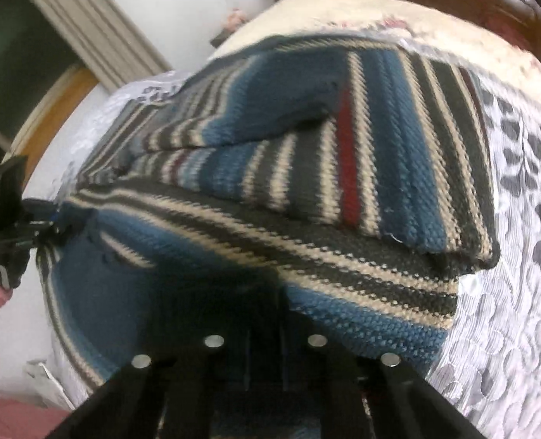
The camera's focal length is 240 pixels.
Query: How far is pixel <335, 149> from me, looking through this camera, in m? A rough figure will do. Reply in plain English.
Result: In this image, the depth of pixel <335, 149> is roughly 0.14 meters.
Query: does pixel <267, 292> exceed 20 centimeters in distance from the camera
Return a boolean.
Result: false
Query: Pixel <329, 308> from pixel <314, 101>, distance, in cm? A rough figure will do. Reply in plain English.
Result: Pixel <314, 101> lies at a distance from pixel <329, 308> of about 13 centimeters.
